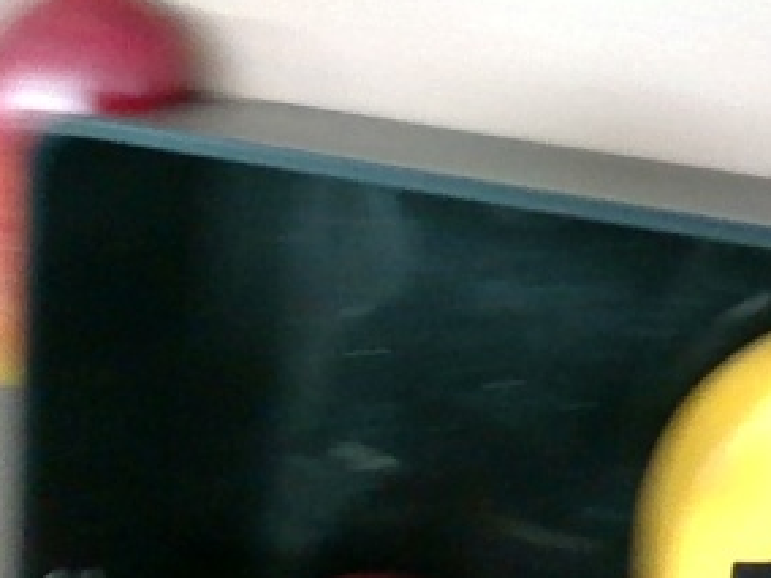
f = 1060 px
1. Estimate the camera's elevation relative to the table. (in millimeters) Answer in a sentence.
It's 298 mm up.
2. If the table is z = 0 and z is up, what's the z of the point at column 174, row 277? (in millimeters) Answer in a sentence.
It's 27 mm up.
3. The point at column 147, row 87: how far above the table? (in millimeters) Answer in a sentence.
Its height is 44 mm.
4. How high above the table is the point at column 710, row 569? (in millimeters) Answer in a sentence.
Its height is 40 mm.
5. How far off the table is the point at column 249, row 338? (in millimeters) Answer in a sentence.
It's 0 mm up.
